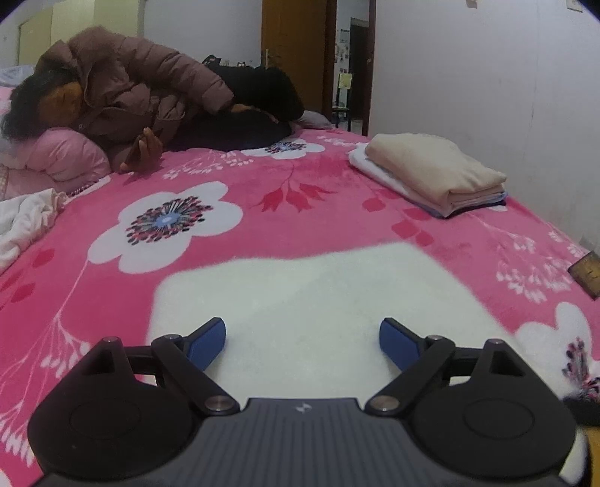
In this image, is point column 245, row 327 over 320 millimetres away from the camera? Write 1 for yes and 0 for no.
0
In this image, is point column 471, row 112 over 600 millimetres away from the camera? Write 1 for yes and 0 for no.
1
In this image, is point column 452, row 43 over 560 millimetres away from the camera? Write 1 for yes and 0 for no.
1
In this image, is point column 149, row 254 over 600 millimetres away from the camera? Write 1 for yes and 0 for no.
0
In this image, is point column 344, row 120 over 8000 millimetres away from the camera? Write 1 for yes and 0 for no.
0
